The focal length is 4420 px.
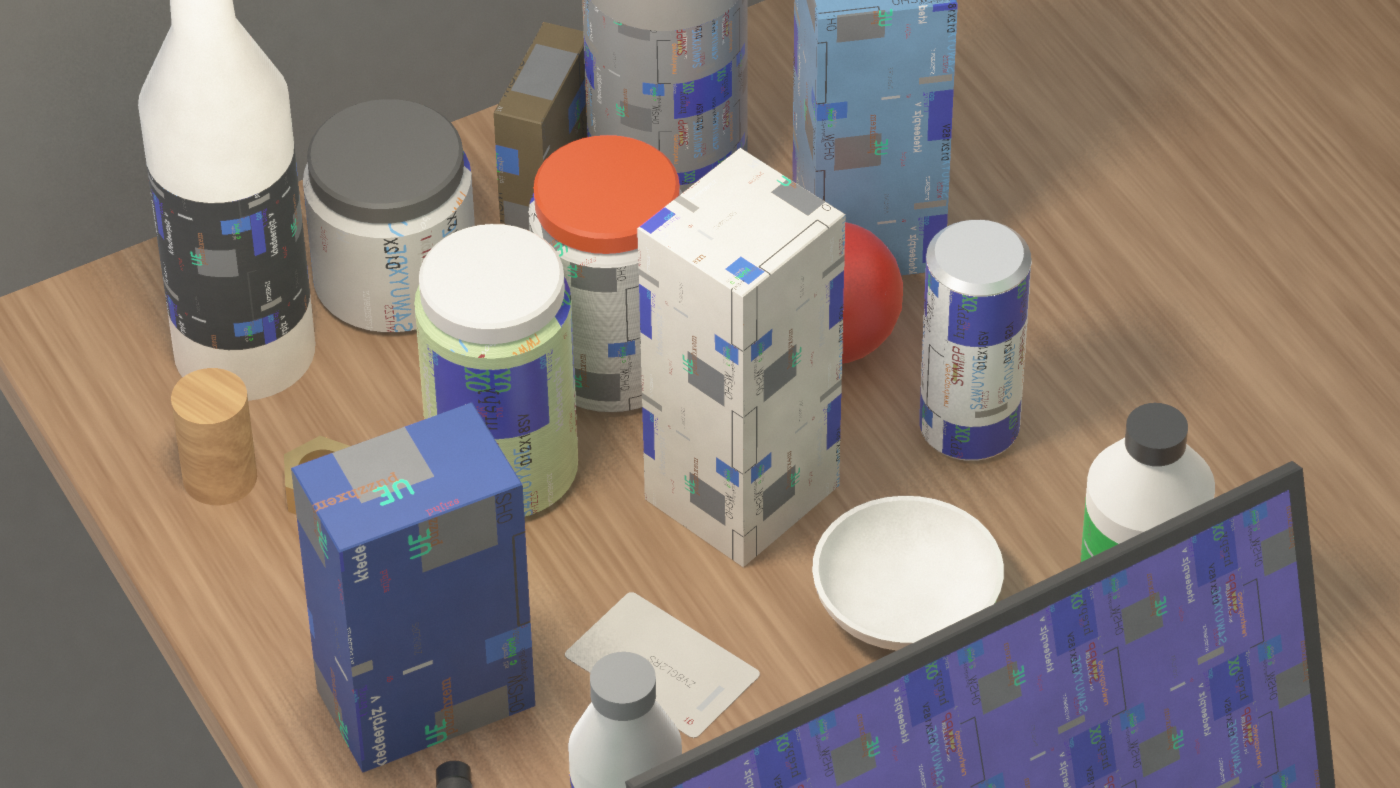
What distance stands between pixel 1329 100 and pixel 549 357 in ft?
1.762

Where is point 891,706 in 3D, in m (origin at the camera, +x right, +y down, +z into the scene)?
(0.085, 0.138, 1.956)

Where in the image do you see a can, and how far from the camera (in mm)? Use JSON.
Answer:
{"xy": [974, 339], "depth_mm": 2242}

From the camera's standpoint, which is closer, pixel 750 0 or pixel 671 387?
pixel 671 387

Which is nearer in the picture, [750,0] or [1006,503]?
[1006,503]

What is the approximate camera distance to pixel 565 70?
94.23 inches

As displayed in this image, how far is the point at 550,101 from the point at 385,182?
113 millimetres

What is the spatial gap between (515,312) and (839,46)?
0.230 m

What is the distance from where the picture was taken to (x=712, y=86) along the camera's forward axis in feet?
7.722

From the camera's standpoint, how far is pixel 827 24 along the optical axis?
2.259 metres

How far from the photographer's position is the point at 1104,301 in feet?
7.852

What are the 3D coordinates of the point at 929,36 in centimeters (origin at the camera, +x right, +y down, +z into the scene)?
(11.8, -18.4, 227.6)

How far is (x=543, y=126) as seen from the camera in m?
2.371

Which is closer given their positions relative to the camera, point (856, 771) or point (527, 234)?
point (856, 771)

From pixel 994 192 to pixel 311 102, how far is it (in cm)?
43.5

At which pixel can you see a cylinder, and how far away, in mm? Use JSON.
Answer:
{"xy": [214, 436], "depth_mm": 2261}

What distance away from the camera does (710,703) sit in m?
2.209

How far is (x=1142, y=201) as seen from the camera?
96.21 inches

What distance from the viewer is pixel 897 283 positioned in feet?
7.657
